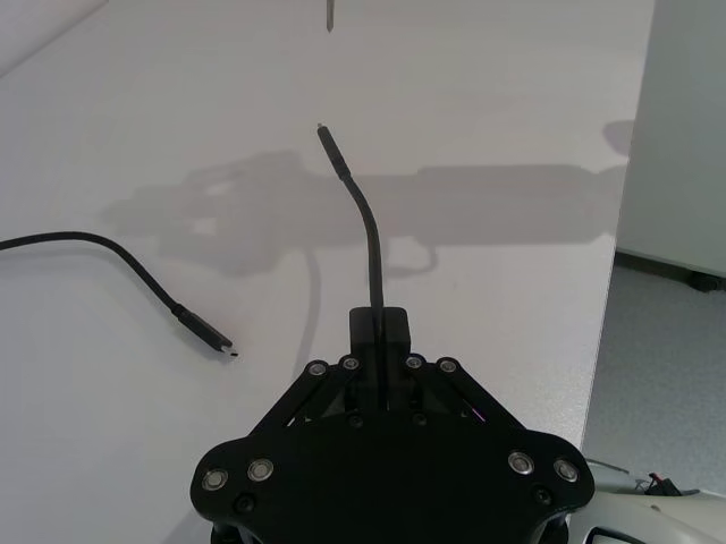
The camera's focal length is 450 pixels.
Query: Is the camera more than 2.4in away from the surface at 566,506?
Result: Yes
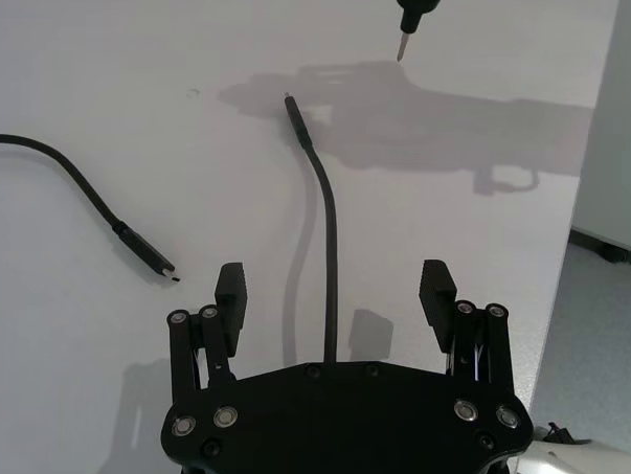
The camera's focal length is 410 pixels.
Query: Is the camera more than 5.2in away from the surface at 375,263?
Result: Yes
